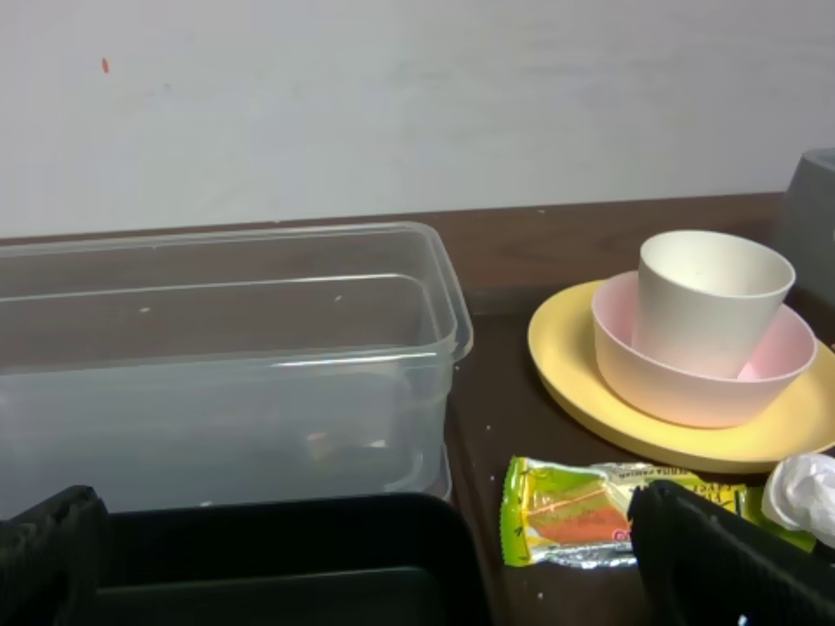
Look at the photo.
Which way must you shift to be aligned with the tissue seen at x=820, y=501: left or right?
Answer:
right
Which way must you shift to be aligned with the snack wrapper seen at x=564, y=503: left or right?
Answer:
right
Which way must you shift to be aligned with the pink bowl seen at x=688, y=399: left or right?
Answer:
right
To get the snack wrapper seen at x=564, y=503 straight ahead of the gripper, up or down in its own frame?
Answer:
down
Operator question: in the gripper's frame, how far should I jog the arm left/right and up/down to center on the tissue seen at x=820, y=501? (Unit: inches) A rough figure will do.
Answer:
right 7 in, then down 4 in
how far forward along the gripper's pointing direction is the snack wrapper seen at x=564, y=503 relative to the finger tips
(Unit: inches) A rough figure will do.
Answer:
approx. 5 in
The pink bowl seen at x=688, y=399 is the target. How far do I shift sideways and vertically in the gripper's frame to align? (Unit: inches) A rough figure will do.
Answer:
right 7 in, then down 4 in
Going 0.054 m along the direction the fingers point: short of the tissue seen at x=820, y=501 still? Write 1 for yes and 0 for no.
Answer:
1
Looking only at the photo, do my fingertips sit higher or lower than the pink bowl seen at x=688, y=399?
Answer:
lower
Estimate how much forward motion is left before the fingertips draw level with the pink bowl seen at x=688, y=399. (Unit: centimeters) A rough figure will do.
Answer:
approx. 18 cm
